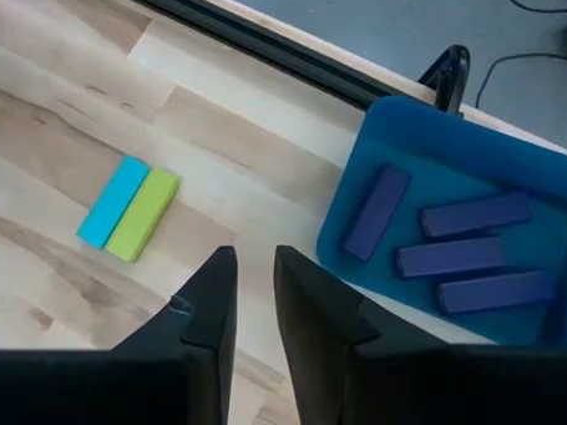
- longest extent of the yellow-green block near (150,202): 7.5 centimetres.
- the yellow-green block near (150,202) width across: 2.6 centimetres.
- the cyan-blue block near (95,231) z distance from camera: 32.0 centimetres.
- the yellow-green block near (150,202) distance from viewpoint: 32.1 centimetres.
